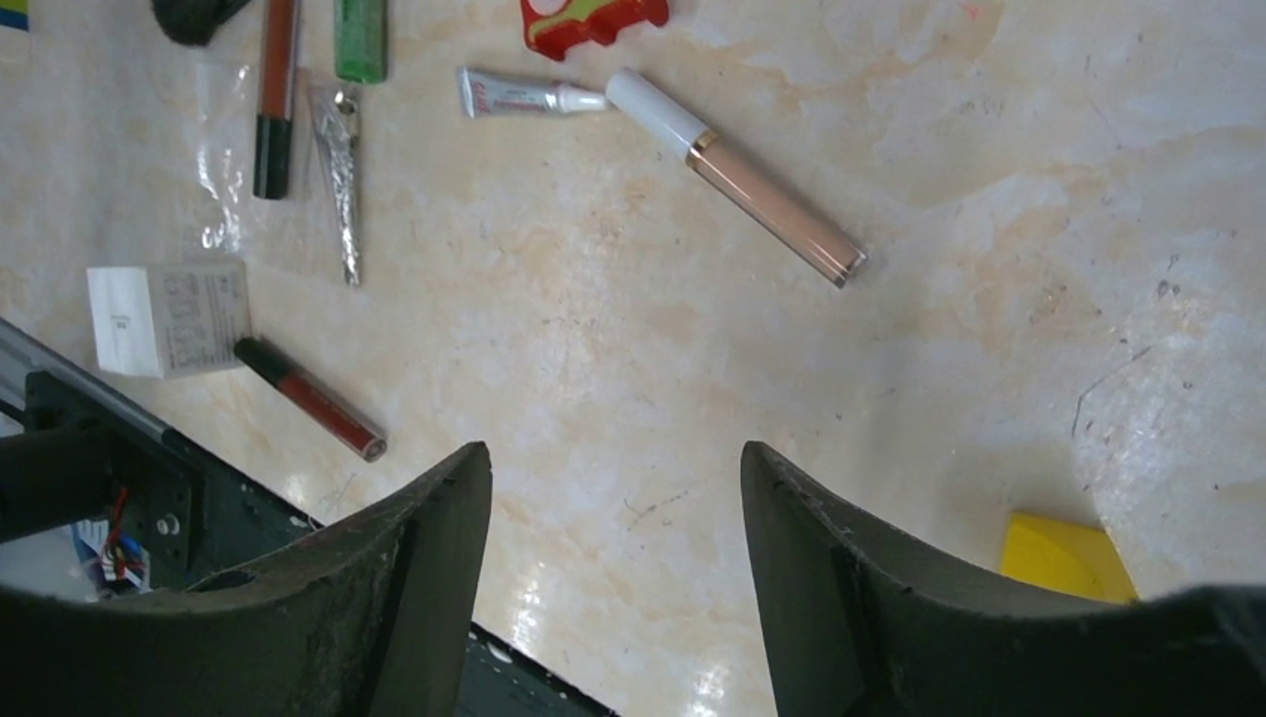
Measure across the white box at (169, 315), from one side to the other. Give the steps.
Real size: about 5.5 cm
Edges: (167, 264), (172, 376)
Apparent size = sqrt((172 - 167)^2 + (376 - 264)^2) = 112 px
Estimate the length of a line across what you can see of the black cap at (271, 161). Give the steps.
Real size: about 3.8 cm
Edges: (270, 199), (274, 119)
Apparent size = sqrt((274 - 270)^2 + (199 - 119)^2) = 80 px
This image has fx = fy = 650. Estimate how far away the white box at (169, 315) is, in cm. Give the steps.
Depth = focal length * real size / apparent size = 650 * 5.5 / 112 = 31.9 cm
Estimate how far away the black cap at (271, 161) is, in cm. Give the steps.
Depth = focal length * real size / apparent size = 650 * 3.8 / 80 = 30.9 cm
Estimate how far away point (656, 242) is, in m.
0.233
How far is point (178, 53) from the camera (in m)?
0.342
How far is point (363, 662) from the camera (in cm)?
7.5
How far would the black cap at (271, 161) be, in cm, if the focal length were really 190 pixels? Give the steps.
Depth = focal length * real size / apparent size = 190 * 3.8 / 80 = 9.0 cm
